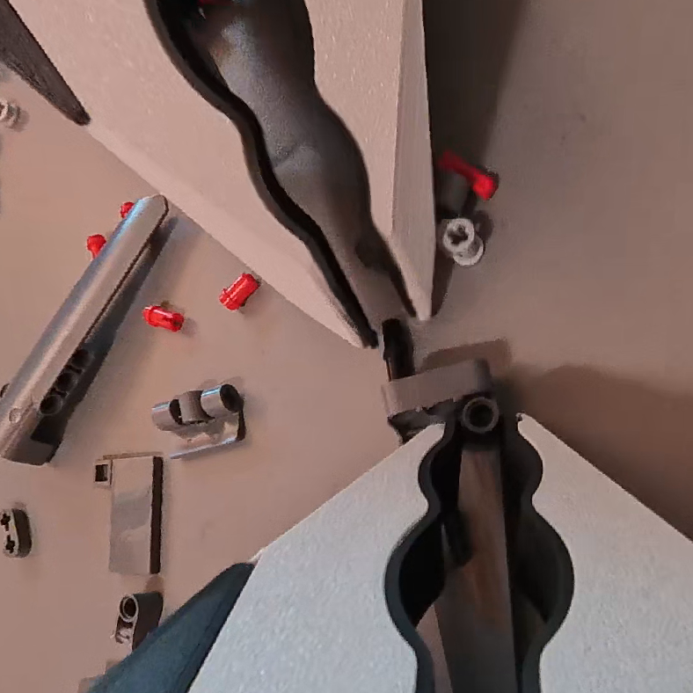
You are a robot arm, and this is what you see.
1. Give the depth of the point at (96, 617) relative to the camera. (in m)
0.206 meters.
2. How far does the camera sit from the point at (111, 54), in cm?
Roughly 14.1 centimeters from the viewpoint.
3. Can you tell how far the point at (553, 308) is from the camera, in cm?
Somewhere near 15.1 centimeters.
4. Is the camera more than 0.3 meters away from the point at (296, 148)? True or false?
false
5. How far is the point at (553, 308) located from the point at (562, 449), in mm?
My estimate is 46 millimeters.
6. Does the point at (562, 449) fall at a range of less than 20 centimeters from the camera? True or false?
true
